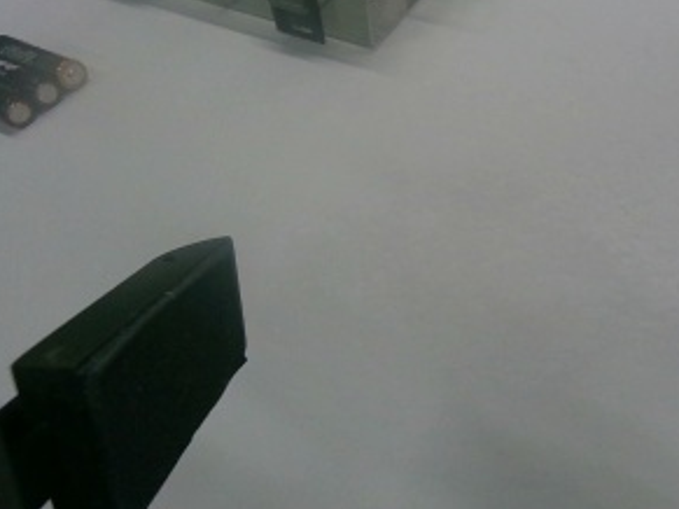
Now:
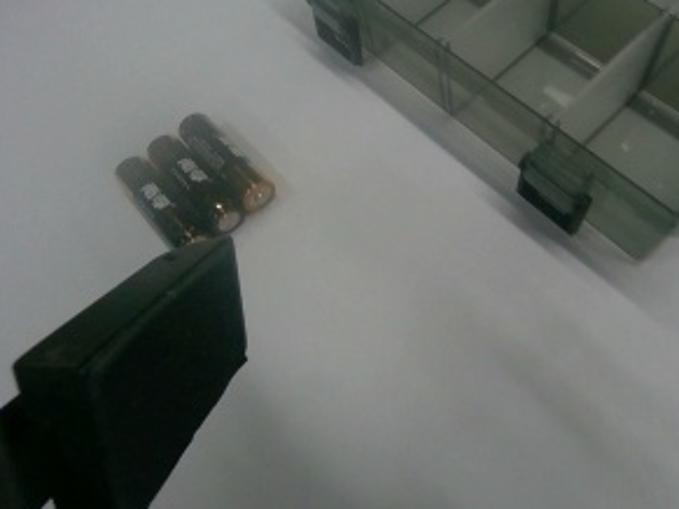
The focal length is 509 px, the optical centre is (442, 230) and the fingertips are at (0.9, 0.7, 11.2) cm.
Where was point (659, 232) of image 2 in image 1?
out of view
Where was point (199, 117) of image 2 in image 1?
[7, 37]
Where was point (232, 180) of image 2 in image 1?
[43, 64]
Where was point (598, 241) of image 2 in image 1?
[344, 48]
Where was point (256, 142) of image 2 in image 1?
[66, 54]
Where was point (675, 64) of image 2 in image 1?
out of view
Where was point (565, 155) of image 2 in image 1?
out of view
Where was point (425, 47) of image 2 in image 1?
out of view
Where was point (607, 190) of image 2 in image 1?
out of view
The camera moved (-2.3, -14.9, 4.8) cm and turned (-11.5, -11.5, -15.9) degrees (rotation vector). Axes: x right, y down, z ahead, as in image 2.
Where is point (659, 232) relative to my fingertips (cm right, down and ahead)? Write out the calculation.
Same point in image 1: out of view, so can't triangulate
Depth ≈ 15.3 cm
Right of the camera = (x − centre x) × depth ÷ focal length = (659 − 442) × 15.3 ÷ 509 = 6.5 cm
Down from the camera = (y − centre y) × depth ÷ focal length = (232 − 230) × 15.3 ÷ 509 = 0.1 cm
From the fingertips = (right, down, depth) − fingertips = (6.5, 0.1, 15.3) − (0.9, 0.7, 11.2) = (5.6, -0.6, 4.1) cm
Between the fingers? no
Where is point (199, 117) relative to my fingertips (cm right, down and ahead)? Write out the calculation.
Same point in image 1: (7, 37)
Lens distortion: small
Without the rotation = (7, 37) rotated by (11.5, 11.5, 15.9) degrees = (199, -156)
Shift in y = -156 − 117 = -273 px
Pixels from centre = -156 − 230 = -386 px
Depth = (focal length × move down − pixels from centre × move ahead) ÷ shift = (509 × (-14.9) − (-386) × 4.8) ÷ (-273) = (-7584.1 − (-1852.8)) ÷ (-273) = -5731.3 ÷ (-273) = 21.0 cm
Right of the camera = (x − centre x) × depth ÷ focal length = (199 − 442) × 21.0 ÷ 509 = -10.0 cm
Down from the camera = (y − centre y) × depth ÷ focal length = (117 − 230) × 21.0 ÷ 509 = -4.7 cm
From the fingertips = (right, down, depth) − fingertips = (-10.0, -4.7, 21.0) − (0.9, 0.7, 11.2) = (-10.9, -5.4, 9.8) cm
Between the fingers? no
